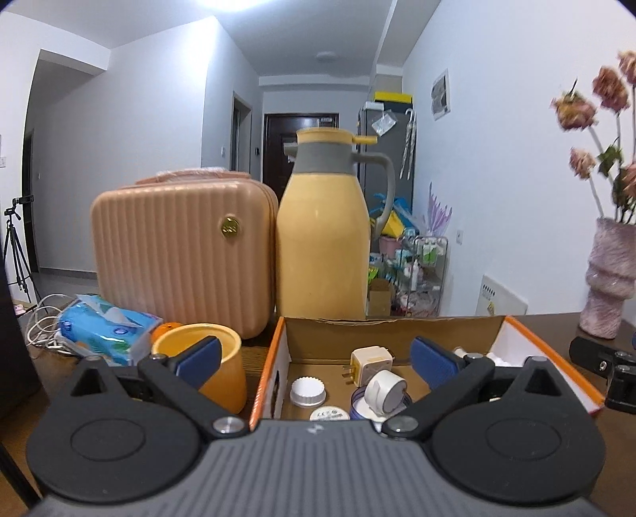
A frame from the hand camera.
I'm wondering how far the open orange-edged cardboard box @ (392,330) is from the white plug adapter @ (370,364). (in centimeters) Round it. 7 centimeters
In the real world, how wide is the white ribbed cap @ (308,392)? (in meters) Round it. 0.04 meters
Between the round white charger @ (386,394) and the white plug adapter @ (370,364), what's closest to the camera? the round white charger
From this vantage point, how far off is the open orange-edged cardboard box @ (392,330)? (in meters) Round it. 0.37 meters
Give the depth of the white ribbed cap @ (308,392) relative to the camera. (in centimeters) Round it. 30 centimeters
